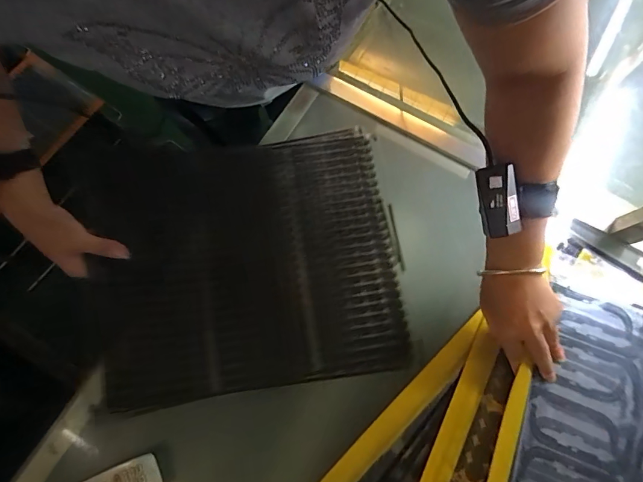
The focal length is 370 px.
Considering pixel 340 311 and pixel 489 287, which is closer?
pixel 489 287

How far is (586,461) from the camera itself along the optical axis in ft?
1.475

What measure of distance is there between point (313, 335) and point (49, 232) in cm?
35.0

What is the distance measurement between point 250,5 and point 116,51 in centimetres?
10.3

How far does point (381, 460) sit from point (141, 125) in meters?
0.546

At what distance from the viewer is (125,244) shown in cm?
47.1

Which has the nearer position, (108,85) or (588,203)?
(108,85)

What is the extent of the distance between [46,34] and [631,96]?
30.66 inches

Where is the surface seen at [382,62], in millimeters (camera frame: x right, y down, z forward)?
(100, -300, 630)

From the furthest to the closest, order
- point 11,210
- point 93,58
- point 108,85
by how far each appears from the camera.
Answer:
1. point 108,85
2. point 11,210
3. point 93,58

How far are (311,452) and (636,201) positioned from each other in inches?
23.41

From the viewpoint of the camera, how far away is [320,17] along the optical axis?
0.874 ft

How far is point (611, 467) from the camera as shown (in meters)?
0.452

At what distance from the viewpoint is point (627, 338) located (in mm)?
492

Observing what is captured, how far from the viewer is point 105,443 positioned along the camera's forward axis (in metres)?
0.438

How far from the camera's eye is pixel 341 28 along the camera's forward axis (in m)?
0.283

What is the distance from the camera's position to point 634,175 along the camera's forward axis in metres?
0.579

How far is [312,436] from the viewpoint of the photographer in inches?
22.03

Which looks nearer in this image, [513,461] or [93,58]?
[93,58]

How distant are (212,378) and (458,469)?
31.1cm

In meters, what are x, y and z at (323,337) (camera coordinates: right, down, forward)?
(0.001, 0.126, 0.485)

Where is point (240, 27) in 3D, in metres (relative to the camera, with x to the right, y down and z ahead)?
(-0.058, -0.150, 0.257)

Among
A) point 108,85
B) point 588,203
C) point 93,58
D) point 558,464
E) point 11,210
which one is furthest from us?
point 588,203
